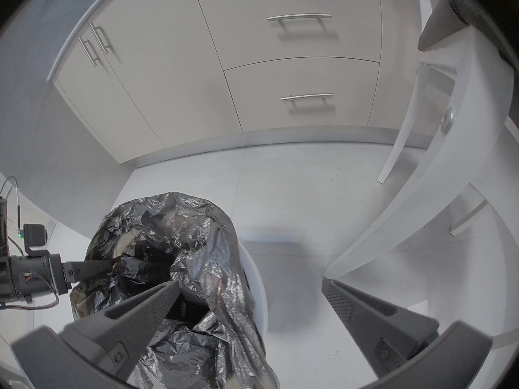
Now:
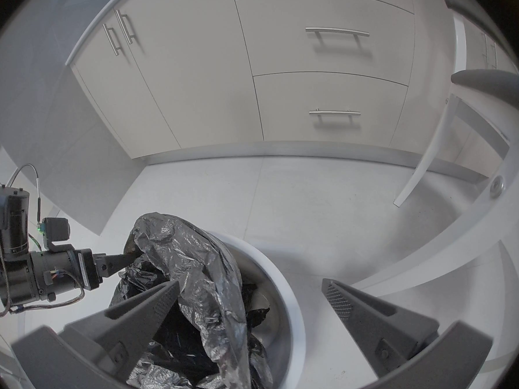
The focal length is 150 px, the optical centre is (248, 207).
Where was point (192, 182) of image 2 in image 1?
[178, 180]
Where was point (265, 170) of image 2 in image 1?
[247, 160]
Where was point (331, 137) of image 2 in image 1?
[307, 121]
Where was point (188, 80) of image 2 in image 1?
[163, 82]
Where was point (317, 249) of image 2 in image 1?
[300, 230]
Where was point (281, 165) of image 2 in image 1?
[262, 154]
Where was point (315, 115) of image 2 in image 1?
[288, 101]
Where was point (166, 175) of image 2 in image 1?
[154, 176]
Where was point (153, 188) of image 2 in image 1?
[142, 190]
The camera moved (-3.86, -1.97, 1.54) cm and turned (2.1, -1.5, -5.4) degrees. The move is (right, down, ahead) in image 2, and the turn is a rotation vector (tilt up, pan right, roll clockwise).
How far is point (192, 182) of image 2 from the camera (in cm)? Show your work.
Match in image 1: (178, 180)
Lens distortion: small
Corrected for the turn = (178, 180) rotated by (-2.1, 1.5, 5.4) degrees = (186, 180)
Shift in x = 186 - 192 = -6 px, too small to triangulate
Depth by eye ≈ 63.4 cm
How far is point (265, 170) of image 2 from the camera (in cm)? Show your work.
Match in image 1: (247, 160)
Lens distortion: small
Corrected for the turn = (247, 160) rotated by (-2.1, 1.5, 5.4) degrees = (255, 166)
Shift in x = 255 - 265 = -10 px
Pixels from centre = 255 - 248 = 7 px
Depth = (focal length × move right - pixels from centre × move ahead) / shift = (150 × (-3.86) - 7 × 1.54) / (-10) = (-579 - 10.78) / (-10) = -589.78 / (-10) = 59.0 cm
